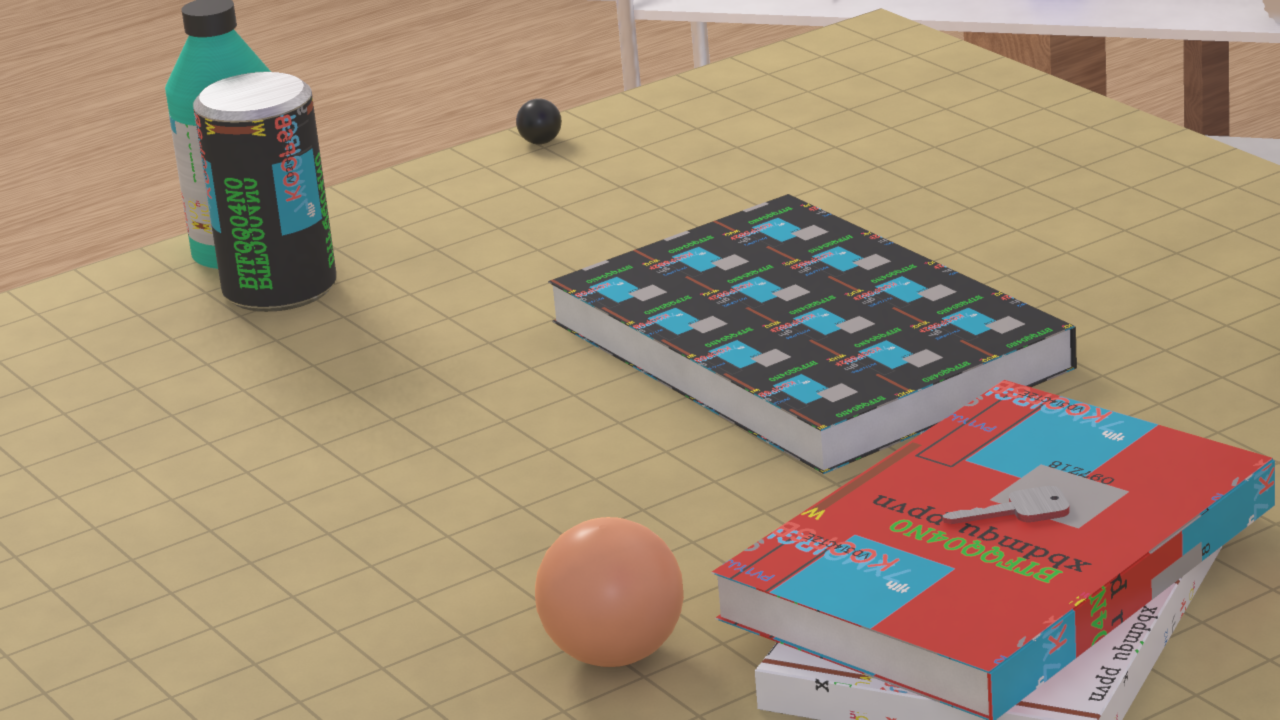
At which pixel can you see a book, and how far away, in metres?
(1001, 574), 1.426 metres

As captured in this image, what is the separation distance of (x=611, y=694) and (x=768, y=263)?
0.402m

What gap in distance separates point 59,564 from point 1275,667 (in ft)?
1.931

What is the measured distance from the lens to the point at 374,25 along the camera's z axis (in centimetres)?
503.7

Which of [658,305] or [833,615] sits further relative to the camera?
[658,305]

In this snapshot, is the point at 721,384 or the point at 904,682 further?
the point at 721,384

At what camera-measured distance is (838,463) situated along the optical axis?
5.328ft

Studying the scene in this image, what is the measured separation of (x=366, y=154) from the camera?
14.978ft

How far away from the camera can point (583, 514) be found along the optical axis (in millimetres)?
1601

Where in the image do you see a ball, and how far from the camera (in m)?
[538, 121], 2.018 m

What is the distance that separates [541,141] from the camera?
79.78 inches

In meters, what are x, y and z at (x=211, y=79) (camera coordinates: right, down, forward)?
(-0.243, -0.159, 1.858)

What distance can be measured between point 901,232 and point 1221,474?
1.371 feet

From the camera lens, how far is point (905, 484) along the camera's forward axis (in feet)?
4.941

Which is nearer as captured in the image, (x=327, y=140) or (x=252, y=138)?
(x=252, y=138)

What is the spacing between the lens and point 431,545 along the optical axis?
62.44 inches

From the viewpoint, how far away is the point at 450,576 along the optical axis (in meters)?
1.557

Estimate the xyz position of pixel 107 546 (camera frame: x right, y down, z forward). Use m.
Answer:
(-0.263, 0.092, 1.612)

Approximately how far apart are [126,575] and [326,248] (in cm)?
32.0
